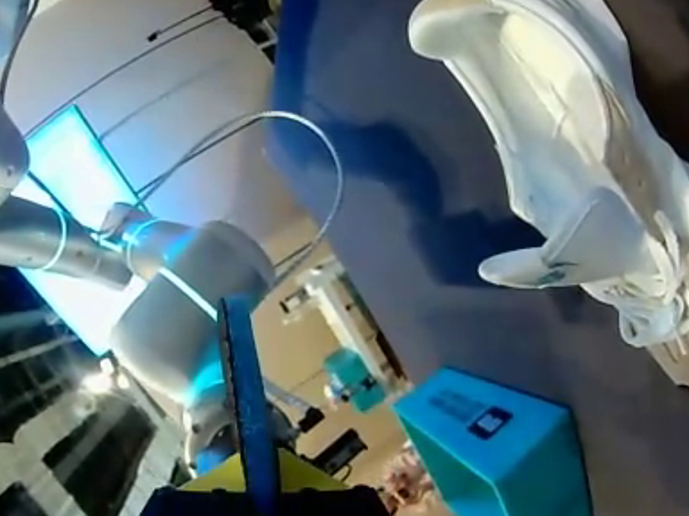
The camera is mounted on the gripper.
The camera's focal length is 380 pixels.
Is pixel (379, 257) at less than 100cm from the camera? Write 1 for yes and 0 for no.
1
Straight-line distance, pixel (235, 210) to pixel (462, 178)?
~190.8cm.
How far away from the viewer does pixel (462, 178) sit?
~39.4cm.
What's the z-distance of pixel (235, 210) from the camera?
~213.7cm.
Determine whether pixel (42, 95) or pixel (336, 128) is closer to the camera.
Pixel (336, 128).
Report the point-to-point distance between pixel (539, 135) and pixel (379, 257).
~55.6cm.
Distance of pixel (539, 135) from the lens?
~20.2cm.
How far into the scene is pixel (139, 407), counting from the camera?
~556.8cm.
